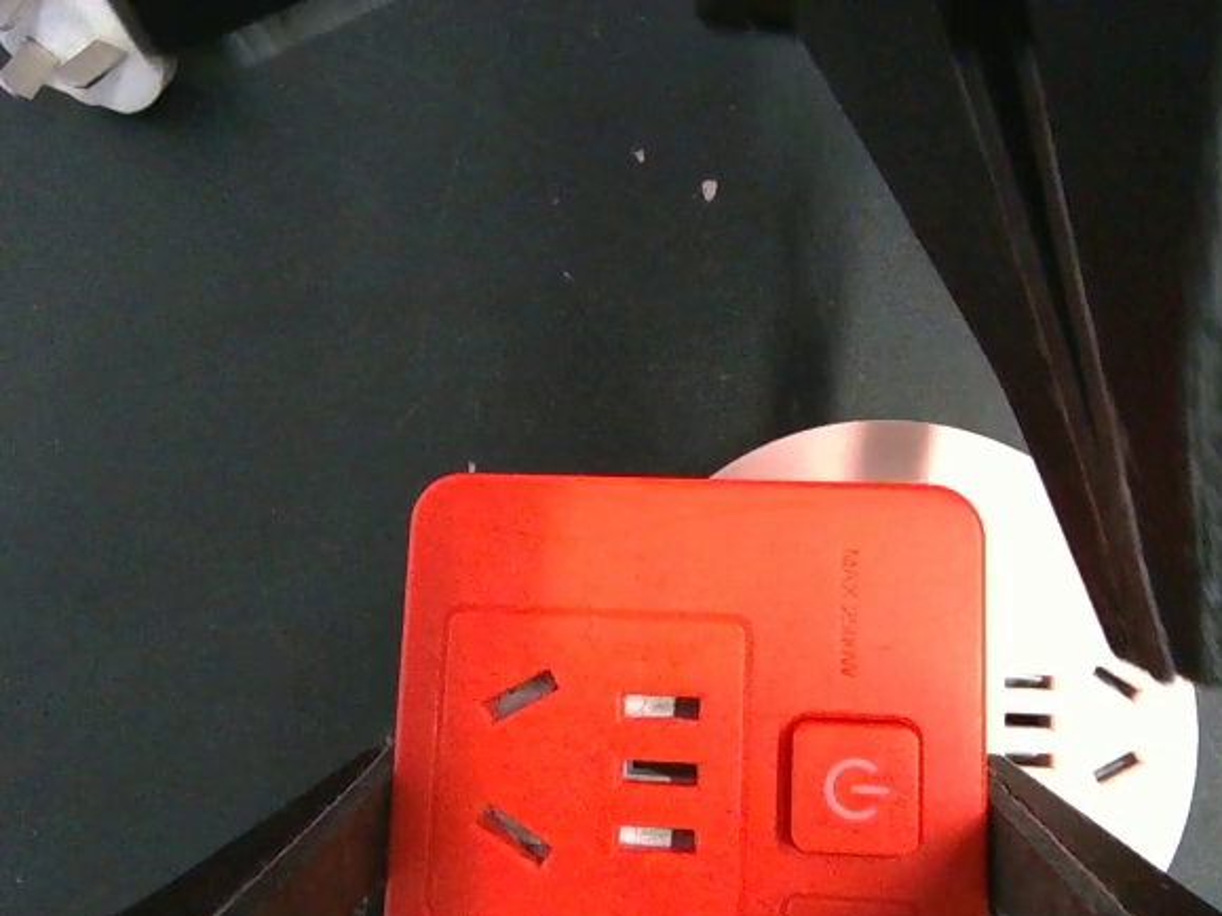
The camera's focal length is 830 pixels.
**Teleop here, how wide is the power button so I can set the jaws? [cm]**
1.2

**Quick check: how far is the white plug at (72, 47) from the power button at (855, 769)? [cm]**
21.1

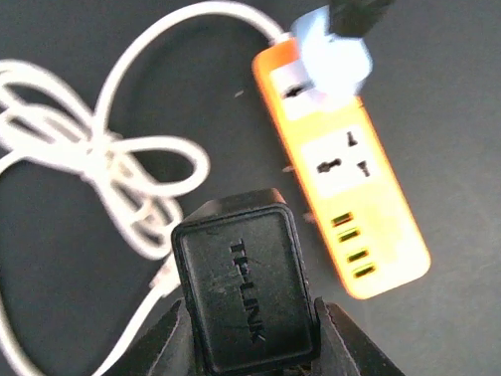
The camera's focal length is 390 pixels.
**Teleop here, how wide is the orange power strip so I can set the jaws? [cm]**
5.2

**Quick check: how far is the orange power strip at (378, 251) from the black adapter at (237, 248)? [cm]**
15.7

